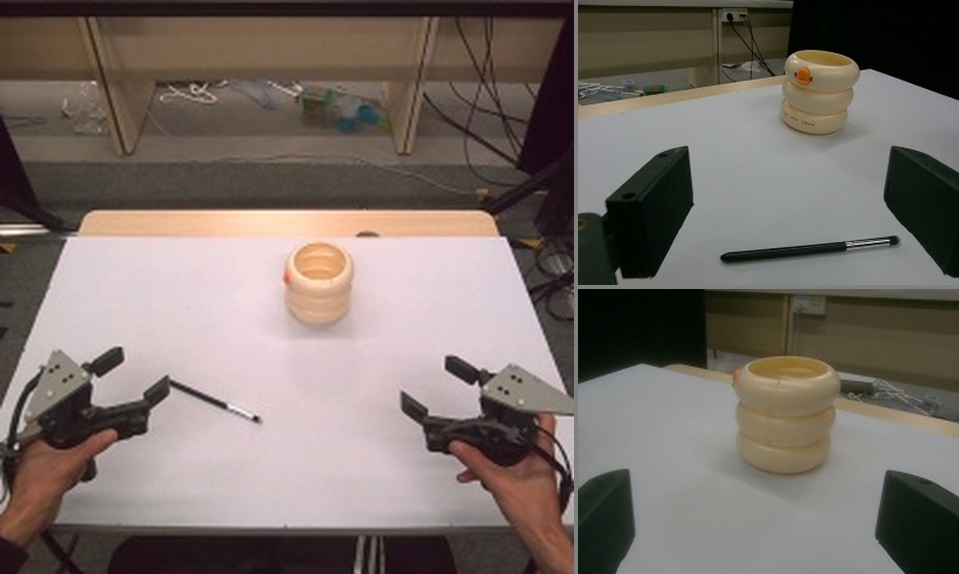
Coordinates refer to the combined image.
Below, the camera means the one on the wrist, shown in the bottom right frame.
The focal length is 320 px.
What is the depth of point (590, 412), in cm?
48.5
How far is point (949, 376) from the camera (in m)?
1.391
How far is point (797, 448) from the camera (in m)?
0.315
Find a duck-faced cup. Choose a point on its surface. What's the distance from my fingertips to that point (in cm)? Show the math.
Where the fingertips would meet: at (750, 482), depth ≈ 11.2 cm
Duck-faced cup: at (786, 414), depth ≈ 29.2 cm
Forward = object depth − fingertip depth = 29.2 − 11.2 = 18.0 cm
Right of the fingertips ≈ 4.7 cm
Down from the fingertips ≈ -5.3 cm
Distance = √(forward² + right² + down²) = √(18.0² + 4.7² + (-5.3)²) = 19.3 cm
